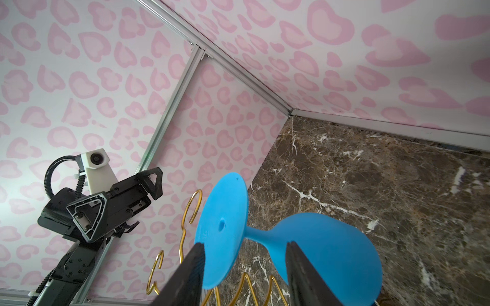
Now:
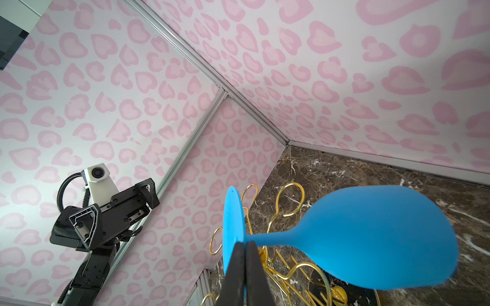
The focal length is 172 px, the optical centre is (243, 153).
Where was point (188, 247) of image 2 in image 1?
[181, 234]
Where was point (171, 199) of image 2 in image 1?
hidden
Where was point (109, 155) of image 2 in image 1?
[71, 143]
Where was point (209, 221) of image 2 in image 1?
[201, 207]
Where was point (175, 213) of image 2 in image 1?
[161, 201]
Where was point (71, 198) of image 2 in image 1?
[40, 193]
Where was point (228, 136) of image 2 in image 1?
[213, 110]
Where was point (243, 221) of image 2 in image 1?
moved
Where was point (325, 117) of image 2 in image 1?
[333, 72]
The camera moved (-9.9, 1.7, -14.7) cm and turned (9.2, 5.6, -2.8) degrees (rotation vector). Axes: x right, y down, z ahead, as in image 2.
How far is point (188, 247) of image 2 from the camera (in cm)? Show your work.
In image 1: (181, 234)
Lens distortion: small, but non-square pixels can throw off triangulation
Depth by eye ≈ 81.5 cm
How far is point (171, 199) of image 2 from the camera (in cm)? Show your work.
In image 1: hidden, so can't triangulate
Depth by eye ≈ 75.0 cm
